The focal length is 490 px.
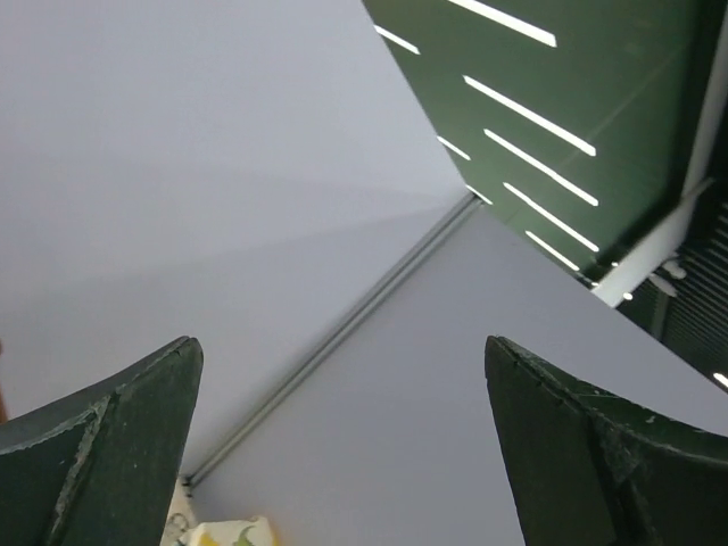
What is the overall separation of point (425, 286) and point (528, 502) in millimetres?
972

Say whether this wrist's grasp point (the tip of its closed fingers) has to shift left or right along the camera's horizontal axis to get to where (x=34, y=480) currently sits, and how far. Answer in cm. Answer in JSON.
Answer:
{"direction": "left", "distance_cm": 3.7}

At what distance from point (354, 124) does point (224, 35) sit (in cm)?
27.3

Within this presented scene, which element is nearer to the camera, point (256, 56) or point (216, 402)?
point (256, 56)

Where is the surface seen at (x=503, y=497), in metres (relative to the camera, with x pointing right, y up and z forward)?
(0.247, -0.400, 0.884)

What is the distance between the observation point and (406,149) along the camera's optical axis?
92.7cm

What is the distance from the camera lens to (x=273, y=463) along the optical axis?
1096 mm

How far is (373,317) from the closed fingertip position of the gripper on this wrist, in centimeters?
95.9

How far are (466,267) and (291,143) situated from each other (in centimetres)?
48.0

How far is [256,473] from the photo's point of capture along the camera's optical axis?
110.5 centimetres

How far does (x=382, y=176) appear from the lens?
931 mm

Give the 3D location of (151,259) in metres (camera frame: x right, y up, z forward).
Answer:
(-0.321, 0.020, 0.725)

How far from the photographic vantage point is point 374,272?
3.669 ft

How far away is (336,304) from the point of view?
110.4 cm

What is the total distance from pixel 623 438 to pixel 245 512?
3.860ft

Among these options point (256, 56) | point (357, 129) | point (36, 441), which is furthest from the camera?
point (357, 129)

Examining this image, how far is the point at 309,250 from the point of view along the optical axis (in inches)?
36.81

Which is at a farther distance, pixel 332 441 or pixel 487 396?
pixel 332 441

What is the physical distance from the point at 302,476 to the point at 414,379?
32.8 centimetres

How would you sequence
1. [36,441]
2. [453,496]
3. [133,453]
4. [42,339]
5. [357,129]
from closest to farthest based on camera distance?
[36,441]
[133,453]
[42,339]
[357,129]
[453,496]

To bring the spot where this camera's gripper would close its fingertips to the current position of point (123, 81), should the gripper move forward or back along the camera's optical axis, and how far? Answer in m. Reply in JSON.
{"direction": "forward", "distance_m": 0.397}

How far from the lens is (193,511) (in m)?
1.134

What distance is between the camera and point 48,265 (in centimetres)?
62.8

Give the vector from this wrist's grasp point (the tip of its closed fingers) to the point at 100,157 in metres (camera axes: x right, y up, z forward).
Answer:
(-0.316, 0.161, 0.436)

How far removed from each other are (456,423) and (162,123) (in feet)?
2.416

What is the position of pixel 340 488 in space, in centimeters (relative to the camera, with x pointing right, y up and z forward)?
(-5.0, -44.7, 101.4)

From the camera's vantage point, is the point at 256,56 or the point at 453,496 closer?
the point at 256,56
